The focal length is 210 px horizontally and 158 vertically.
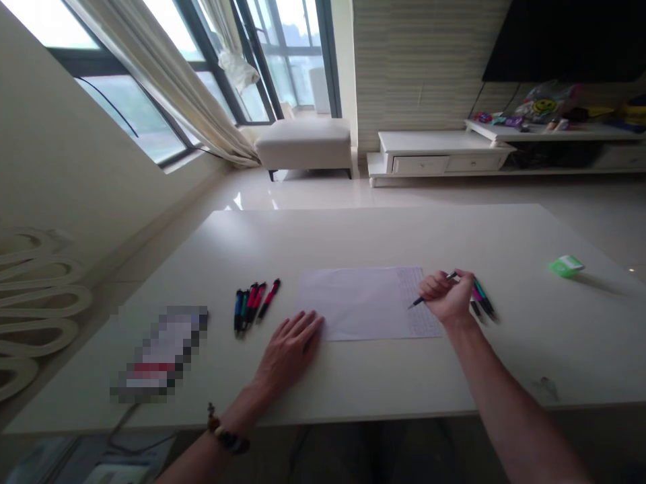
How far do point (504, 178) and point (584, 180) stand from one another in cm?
55.2

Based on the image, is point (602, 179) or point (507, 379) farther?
point (602, 179)

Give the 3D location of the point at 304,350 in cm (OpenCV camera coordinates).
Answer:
(-2.9, 25.3, 39.7)

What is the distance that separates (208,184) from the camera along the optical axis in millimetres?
1846

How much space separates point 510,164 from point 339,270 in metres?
1.852

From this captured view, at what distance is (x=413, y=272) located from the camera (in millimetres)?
501

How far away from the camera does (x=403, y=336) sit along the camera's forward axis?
0.400 metres

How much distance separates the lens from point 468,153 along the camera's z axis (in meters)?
1.268

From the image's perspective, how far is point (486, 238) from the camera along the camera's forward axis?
1574 millimetres

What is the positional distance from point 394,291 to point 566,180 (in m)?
1.949

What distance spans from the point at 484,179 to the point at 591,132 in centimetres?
82.0

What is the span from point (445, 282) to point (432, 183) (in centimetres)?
155.1

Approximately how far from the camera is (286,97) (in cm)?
360.9

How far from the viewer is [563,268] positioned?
0.402m

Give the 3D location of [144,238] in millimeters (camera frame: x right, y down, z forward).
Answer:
(-1005, -33, 1497)

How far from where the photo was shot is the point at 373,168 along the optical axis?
1.566 meters

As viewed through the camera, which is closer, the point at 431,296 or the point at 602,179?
the point at 431,296

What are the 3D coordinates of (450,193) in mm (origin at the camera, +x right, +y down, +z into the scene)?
(1038, -532, 1557)

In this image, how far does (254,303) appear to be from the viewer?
20.63 inches

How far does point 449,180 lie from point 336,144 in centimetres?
92.7
